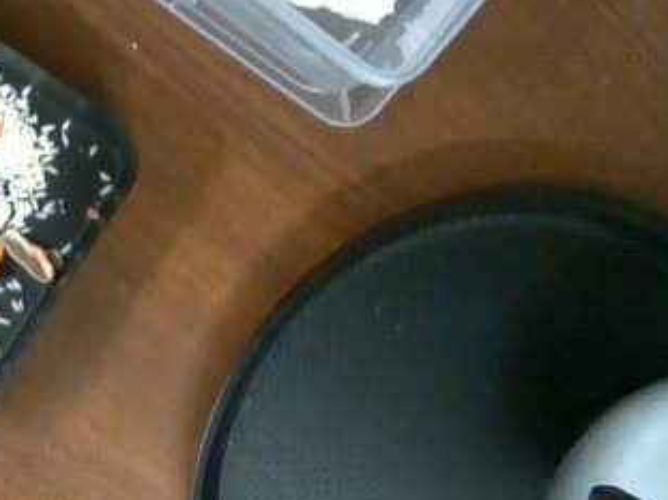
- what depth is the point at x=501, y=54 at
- Its depth is about 39.6 cm.
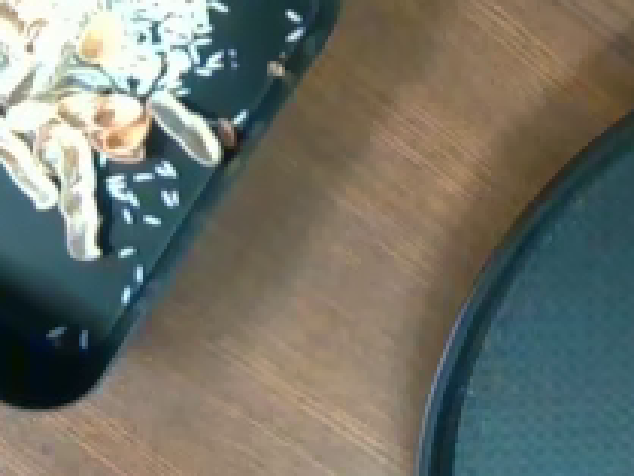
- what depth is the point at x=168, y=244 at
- Its depth is about 37.5 cm.
